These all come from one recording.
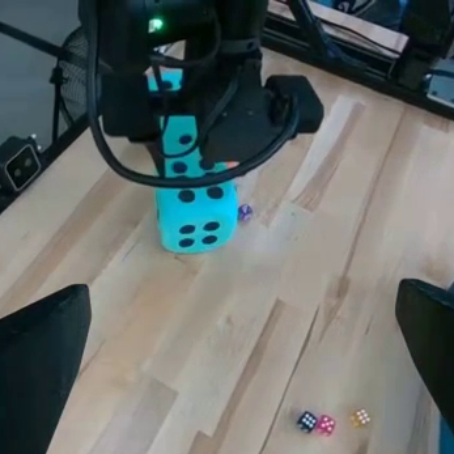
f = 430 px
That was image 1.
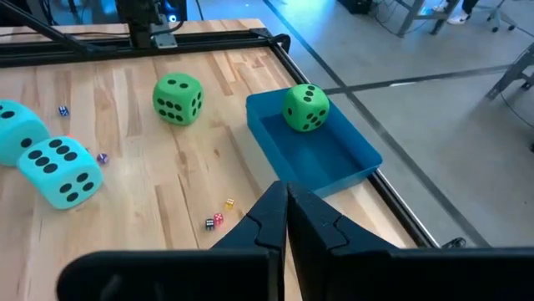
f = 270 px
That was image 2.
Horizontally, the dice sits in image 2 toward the left.
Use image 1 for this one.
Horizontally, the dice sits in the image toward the right.
